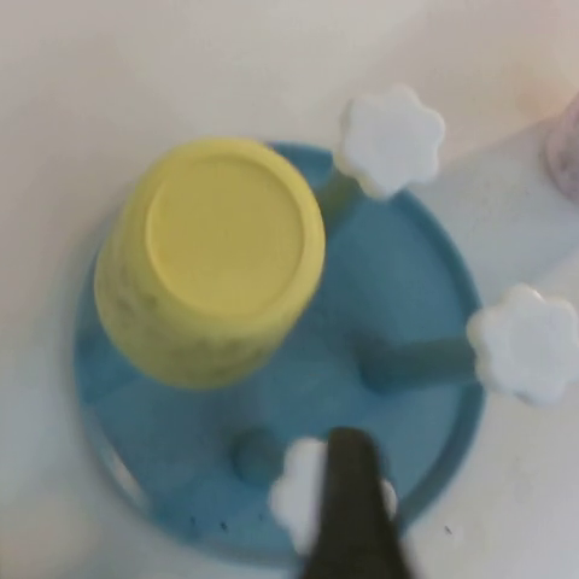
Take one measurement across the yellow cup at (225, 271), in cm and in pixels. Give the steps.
Actual size ≈ 5.9 cm
Opposite edges: (123, 210), (298, 315)
Size in pixels = √((298 - 123)² + (315 - 210)²) = 204 px
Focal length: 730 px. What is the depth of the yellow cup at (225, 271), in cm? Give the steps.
Distance from the camera = focal length × actual size / size in pixels = 730 × 5.9 / 204 = 21.1 cm
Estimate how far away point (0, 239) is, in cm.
36.0
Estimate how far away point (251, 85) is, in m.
0.382
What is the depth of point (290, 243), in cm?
20.6
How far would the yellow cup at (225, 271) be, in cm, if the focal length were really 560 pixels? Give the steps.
Distance from the camera = focal length × actual size / size in pixels = 560 × 5.9 / 204 = 16.2 cm
